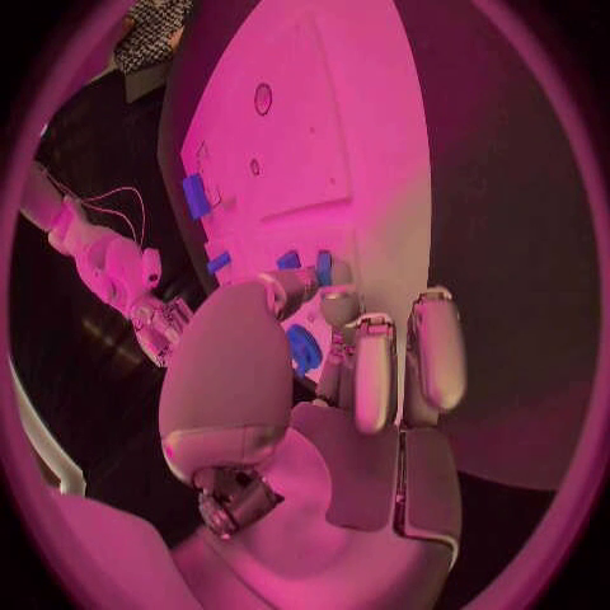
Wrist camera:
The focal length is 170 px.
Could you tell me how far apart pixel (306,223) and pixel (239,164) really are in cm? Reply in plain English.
The Euclidean distance from pixel (306,223) to pixel (239,164) measures 9.6 centimeters.
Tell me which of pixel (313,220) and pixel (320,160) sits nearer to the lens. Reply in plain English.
Comparing pixel (313,220) and pixel (320,160), the smaller distance from the camera belongs to pixel (320,160).
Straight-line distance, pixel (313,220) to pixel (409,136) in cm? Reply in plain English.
Pixel (313,220) and pixel (409,136) sit about 8.8 centimeters from each other.
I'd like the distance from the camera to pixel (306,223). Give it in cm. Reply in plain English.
Pixel (306,223) appears at a camera distance of 14.1 centimeters.
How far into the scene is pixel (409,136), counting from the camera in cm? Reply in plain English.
Seen from the camera, pixel (409,136) lies at a depth of 6.9 centimeters.
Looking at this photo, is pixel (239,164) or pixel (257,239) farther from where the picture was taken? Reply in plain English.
Comparing pixel (257,239) and pixel (239,164), the more distant object is pixel (257,239).
